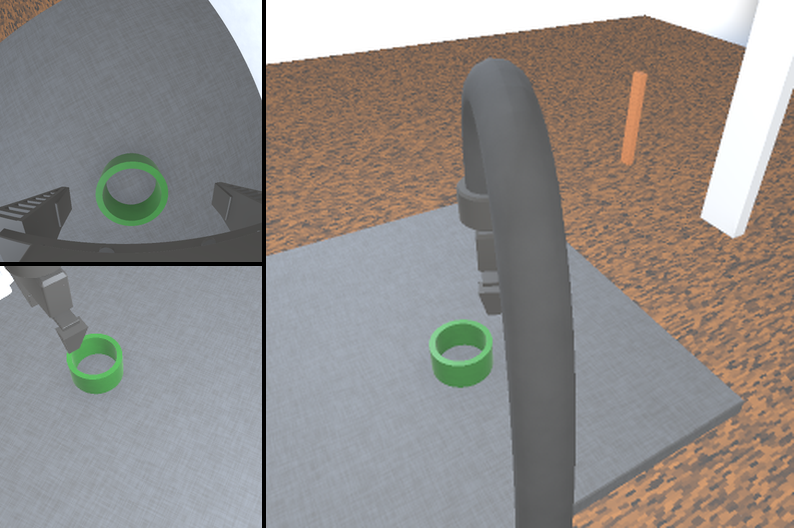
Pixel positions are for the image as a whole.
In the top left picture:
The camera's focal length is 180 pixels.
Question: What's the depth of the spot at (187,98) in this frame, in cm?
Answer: Roughly 25.9 centimeters.

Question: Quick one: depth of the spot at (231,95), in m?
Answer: Somewhere near 0.260 meters.

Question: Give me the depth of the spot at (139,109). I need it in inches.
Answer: I'd say 10.2 inches.

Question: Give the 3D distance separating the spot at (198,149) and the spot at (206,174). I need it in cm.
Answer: Looks like 4.6 centimeters.

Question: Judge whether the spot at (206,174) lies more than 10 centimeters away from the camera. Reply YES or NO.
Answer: YES.

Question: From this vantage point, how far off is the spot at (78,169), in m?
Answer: Approximately 0.265 meters.

